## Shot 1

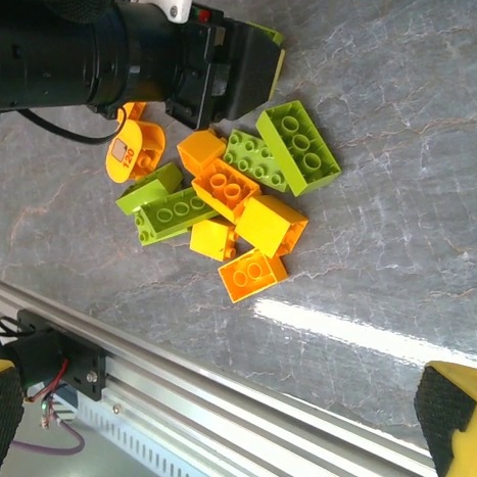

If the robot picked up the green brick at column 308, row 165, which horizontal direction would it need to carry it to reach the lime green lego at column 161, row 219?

left

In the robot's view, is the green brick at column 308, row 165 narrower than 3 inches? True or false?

true

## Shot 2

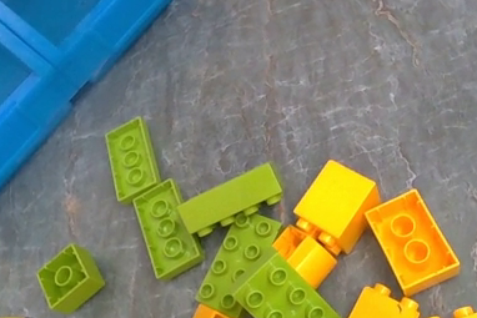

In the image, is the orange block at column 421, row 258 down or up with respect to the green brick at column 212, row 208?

down

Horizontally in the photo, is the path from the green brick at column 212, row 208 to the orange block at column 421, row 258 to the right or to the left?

right

